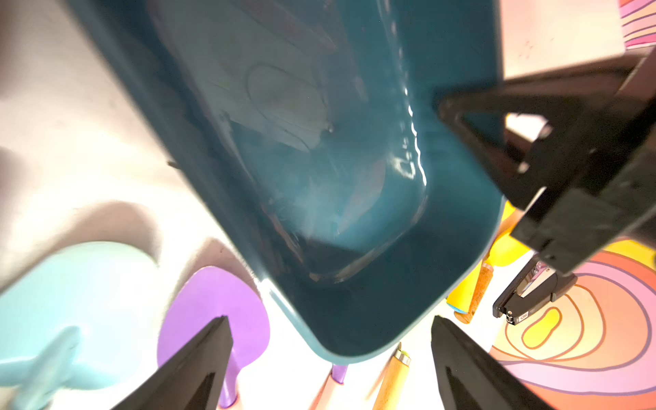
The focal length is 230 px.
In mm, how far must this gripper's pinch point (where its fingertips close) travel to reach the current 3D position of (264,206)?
88

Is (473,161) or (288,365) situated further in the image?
(288,365)

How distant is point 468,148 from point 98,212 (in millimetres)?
215

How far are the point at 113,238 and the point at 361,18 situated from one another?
0.194 metres

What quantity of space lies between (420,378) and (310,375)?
218 mm

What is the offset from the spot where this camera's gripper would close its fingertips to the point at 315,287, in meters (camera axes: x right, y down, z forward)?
(-0.011, 0.013, 0.084)

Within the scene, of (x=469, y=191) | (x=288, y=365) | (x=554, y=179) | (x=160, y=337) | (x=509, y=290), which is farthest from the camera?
(x=509, y=290)

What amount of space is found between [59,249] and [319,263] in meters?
0.146

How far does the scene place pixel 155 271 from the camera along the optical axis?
0.134 m

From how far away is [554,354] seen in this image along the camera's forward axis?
43.6 cm

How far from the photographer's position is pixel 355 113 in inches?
6.65

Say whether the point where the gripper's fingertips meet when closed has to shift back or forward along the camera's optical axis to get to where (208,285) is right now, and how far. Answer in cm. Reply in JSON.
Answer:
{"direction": "forward", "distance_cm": 5.1}

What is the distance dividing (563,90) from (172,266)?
0.222 metres

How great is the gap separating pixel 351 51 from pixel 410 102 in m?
0.059

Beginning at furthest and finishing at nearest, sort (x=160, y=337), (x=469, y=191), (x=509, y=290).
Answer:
(x=509, y=290)
(x=469, y=191)
(x=160, y=337)

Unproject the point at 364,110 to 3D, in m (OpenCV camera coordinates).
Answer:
(0.027, -0.064, 0.171)

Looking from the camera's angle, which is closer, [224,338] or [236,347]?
[224,338]

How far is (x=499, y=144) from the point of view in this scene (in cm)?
13.7

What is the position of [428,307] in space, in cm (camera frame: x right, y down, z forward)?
(7.0, 7.0, 16.1)

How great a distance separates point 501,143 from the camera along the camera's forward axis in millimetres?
136

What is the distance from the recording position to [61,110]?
0.102 meters

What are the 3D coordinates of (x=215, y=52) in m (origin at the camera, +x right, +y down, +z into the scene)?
(-0.061, -0.074, 0.122)

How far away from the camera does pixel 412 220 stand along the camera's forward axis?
20.8 cm

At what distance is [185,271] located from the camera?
5.76 inches

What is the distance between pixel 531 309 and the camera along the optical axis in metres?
0.392

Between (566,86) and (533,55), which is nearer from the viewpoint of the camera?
(566,86)

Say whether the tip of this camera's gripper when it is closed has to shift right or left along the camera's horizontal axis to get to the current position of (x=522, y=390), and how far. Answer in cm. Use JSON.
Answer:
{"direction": "right", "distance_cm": 5.0}
